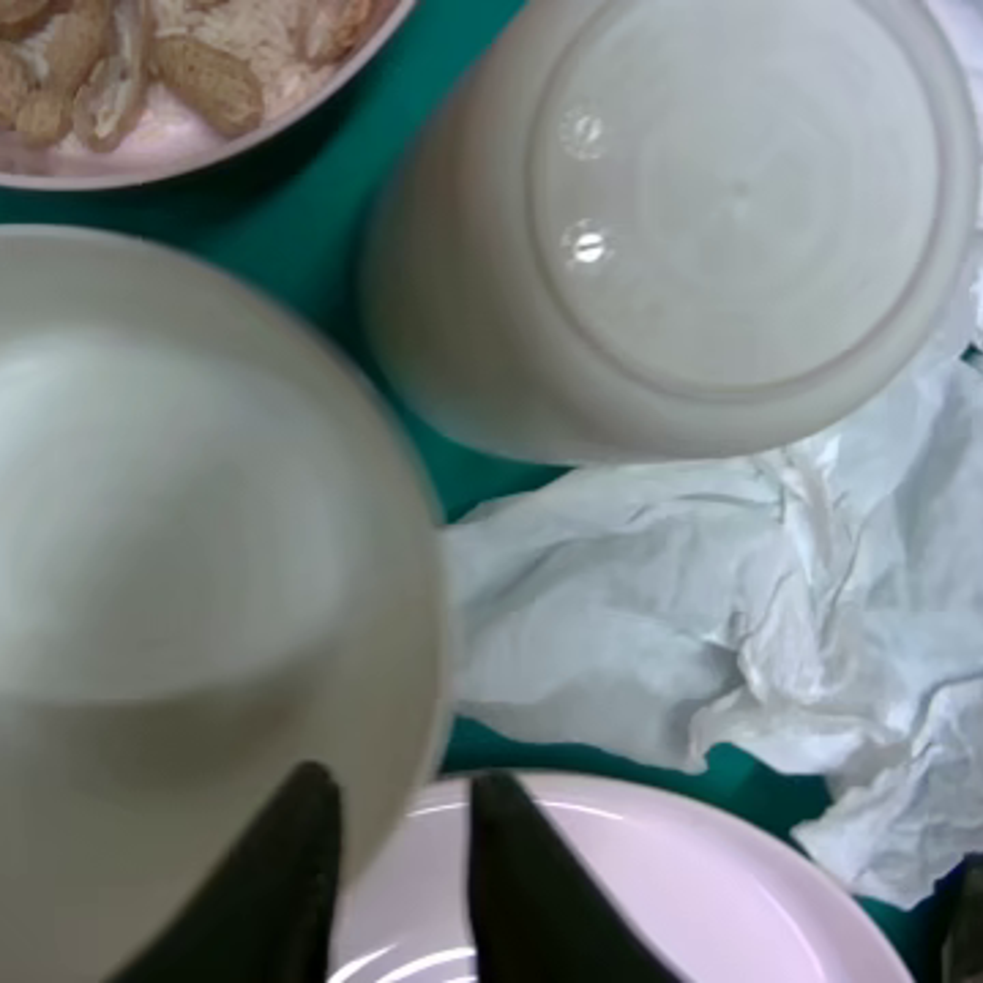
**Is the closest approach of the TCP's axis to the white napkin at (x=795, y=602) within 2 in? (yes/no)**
No

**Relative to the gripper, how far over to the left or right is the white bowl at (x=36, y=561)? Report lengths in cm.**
7.1 cm left

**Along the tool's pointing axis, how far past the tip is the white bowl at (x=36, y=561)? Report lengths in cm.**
7.8 cm

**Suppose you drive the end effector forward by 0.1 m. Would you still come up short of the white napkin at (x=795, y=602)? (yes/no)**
No

